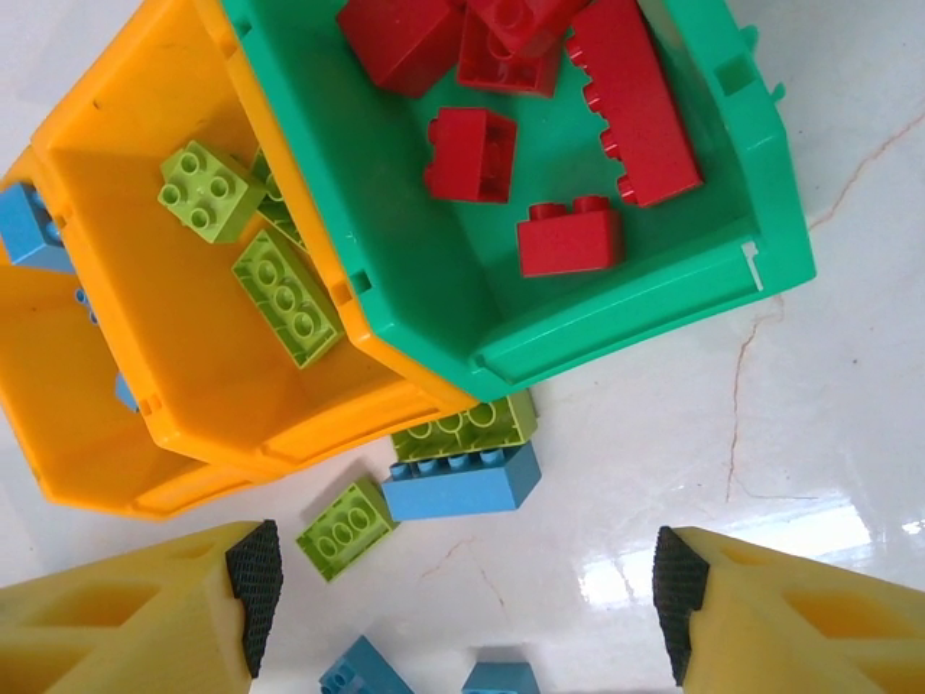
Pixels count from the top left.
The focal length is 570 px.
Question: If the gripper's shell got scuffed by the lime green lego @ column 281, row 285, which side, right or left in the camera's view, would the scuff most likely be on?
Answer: left

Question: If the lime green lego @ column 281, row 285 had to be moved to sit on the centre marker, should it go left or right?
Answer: right

